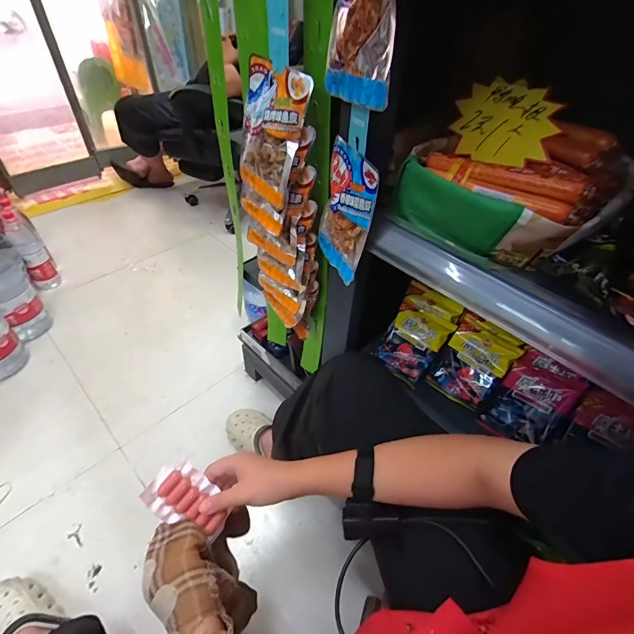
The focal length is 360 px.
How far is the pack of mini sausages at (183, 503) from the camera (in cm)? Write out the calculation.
Edges: (155, 477), (222, 529)
Physical span ~ 10.9 cm
Span in the image = sqrt((222 - 155)**2 + (529 - 477)**2) = 85 px
Depth = focal length * physical span / span in the image = 360 * 10.9 / 85 = 46.2 cm
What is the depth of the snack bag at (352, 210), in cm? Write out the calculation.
Edges: (360, 154), (340, 276)
Physical span ~ 17.0 cm
Span in the image = sqrt((360 - 340)**2 + (276 - 154)**2) = 124 px
Depth = focal length * physical span / span in the image = 360 * 17.0 / 124 = 49.4 cm
